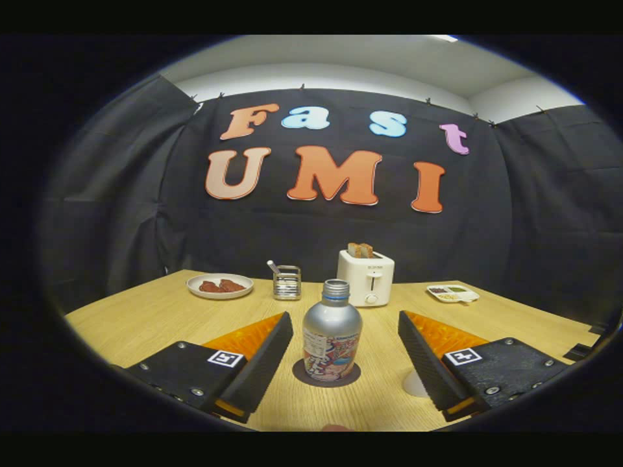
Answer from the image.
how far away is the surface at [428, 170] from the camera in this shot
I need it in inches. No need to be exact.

31

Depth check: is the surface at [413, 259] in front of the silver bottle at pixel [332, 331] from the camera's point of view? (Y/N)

N

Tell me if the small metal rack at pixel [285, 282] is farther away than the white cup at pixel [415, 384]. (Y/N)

Y

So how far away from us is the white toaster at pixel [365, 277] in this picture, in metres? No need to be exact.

0.51

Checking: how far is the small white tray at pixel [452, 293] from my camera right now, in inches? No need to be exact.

21

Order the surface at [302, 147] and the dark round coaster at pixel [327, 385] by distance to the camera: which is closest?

dark round coaster at pixel [327, 385]

